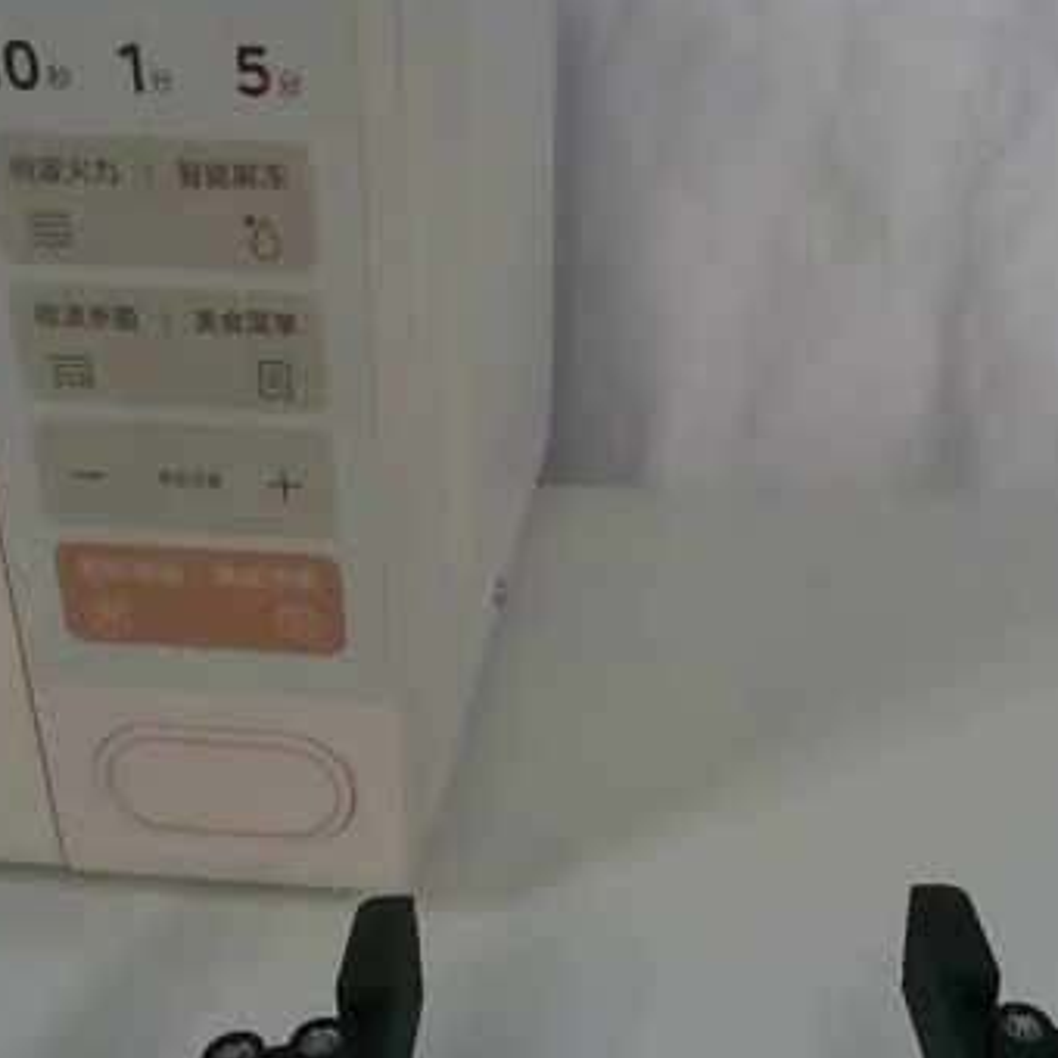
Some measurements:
1. The button — depth? Use inches. Roughly is fine. Number only.
11
2. how long is the button actually, not in the image
Use inches. Roughly is fine. Number only.
2
